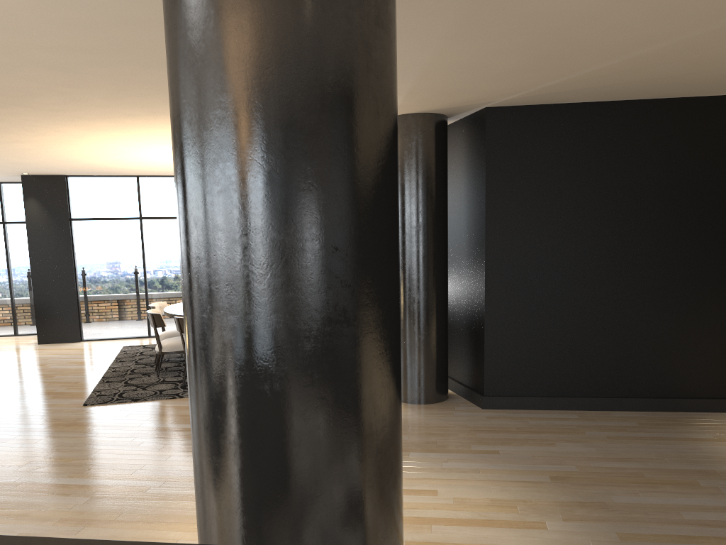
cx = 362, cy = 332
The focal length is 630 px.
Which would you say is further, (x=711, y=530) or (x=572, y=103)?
(x=572, y=103)

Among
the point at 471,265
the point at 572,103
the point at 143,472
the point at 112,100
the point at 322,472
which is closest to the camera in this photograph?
the point at 322,472

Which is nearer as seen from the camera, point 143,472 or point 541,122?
point 143,472

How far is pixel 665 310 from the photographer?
5.56 metres

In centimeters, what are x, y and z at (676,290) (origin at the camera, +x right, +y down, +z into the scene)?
(277, -37, 552)

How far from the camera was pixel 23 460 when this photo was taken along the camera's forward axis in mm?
4767

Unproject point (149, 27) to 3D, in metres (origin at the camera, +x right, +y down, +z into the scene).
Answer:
(-1.12, -1.60, 3.29)

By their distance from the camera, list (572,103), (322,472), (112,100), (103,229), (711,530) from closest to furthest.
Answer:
(322,472)
(711,530)
(112,100)
(572,103)
(103,229)

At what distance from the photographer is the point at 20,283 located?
11.3 m

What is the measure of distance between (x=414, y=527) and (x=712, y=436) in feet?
9.49

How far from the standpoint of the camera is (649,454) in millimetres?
4595

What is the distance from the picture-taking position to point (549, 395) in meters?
5.81

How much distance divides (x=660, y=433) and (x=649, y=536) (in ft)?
6.33

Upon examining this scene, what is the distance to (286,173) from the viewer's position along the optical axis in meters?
2.02

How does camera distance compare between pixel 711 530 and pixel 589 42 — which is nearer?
pixel 711 530

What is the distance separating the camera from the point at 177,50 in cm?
198

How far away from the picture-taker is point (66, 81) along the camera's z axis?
171 inches

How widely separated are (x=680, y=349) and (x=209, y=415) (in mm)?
4825

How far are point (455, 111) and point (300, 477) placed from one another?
443 centimetres

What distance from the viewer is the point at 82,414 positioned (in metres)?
6.05

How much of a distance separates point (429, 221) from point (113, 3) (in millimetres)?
3461

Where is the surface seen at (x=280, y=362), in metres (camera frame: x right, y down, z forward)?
(-0.28, 0.10, 2.09)

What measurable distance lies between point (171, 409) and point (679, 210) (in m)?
5.01
